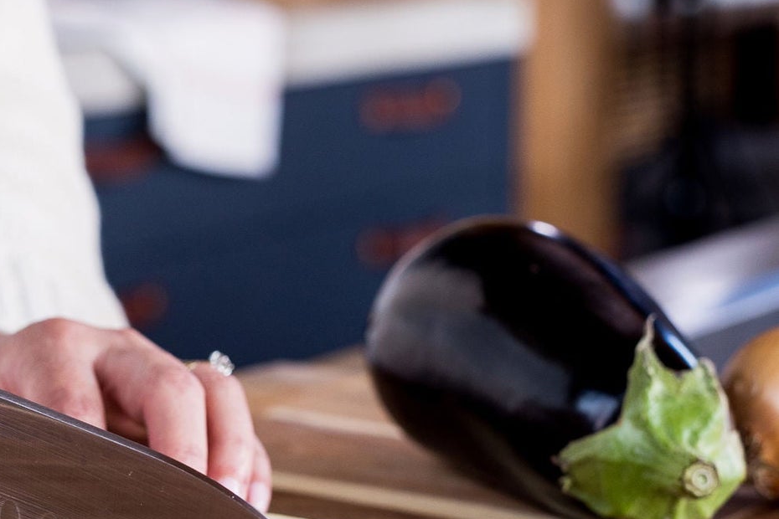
Tell me how far into the scene the eggplant near (550, 379) sits, measured from the camera.
82 cm

Along the viewing direction, how far away is the point at (712, 466)?
79 cm

How much farther away does the point at (331, 413) sit than the point at (513, 442)?
14 cm

What's the range from the camera to the point at (72, 290)?
91 cm

